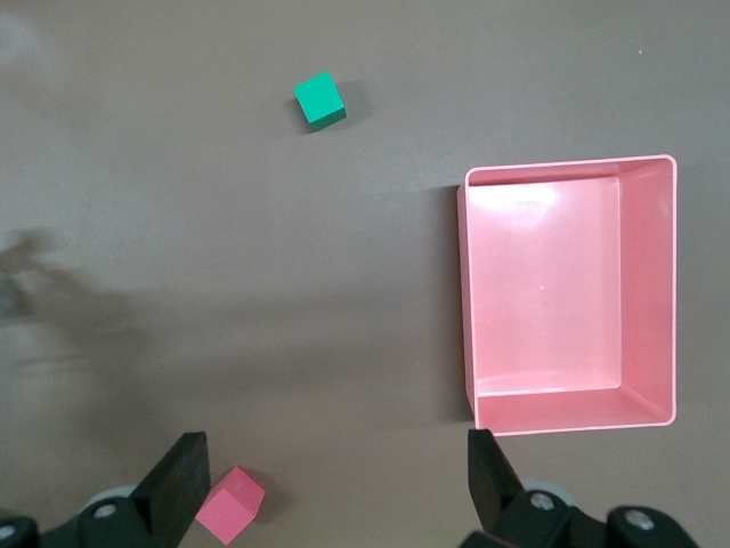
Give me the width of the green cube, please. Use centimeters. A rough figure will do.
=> approximately 5 cm
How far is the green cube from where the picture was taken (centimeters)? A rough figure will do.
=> approximately 55 cm
